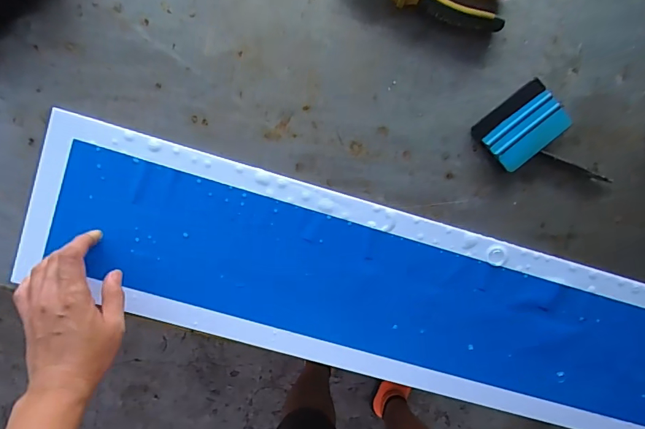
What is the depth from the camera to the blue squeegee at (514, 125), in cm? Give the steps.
Edges: (488, 152), (557, 98)
True size across the line of sight ≈ 10.2 cm
Apparent size = √((557 - 488)² + (152 - 98)²) = 88 px
Focal length ≈ 430 px
Distance = focal length × true size / apparent size = 430 × 10.2 / 88 = 49.8 cm
